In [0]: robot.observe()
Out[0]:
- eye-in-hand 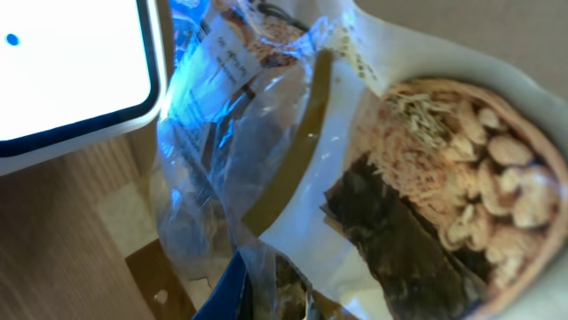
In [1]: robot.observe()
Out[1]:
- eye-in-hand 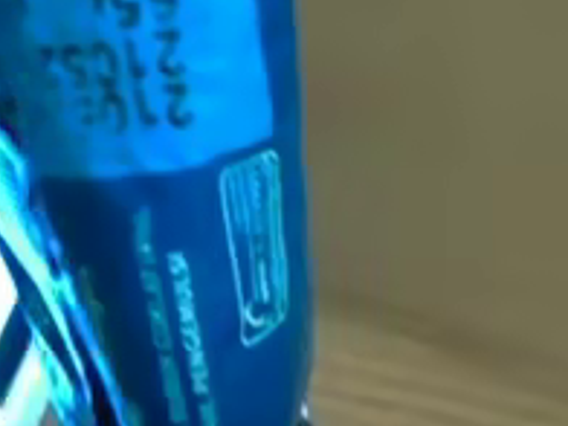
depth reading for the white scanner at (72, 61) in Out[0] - 11.7 cm
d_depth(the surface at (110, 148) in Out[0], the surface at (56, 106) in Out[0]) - 11.9 cm
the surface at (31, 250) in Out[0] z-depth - 18.2 cm
